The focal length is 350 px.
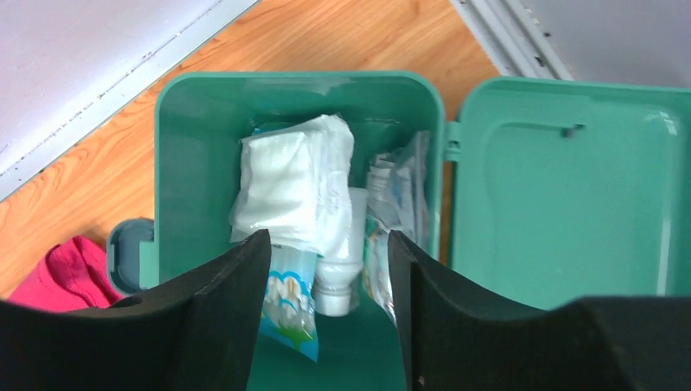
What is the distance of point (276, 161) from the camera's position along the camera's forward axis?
0.26 m

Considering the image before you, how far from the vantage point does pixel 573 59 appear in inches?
10.99

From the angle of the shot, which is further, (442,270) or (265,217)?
(265,217)

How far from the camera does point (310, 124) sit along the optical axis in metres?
0.25

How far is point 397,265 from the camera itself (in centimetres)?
12.5

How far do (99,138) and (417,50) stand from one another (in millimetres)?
309

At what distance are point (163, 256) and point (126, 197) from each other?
17.4cm

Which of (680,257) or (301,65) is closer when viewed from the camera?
(680,257)

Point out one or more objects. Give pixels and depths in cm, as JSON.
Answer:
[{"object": "teal-green plastic box", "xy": [204, 114], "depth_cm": 22.9}]

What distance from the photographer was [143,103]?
0.33 metres

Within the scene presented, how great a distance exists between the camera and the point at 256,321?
125 mm

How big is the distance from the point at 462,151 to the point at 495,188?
0.118 ft

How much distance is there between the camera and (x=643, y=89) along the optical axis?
19.3 cm

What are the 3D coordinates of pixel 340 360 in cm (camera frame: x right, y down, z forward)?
(-0.2, 14.3, 30.0)

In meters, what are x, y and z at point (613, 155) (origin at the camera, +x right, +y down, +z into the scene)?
(0.165, -0.023, 0.211)

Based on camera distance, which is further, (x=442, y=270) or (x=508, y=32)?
(x=508, y=32)

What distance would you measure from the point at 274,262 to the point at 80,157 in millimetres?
232

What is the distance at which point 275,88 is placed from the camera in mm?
213
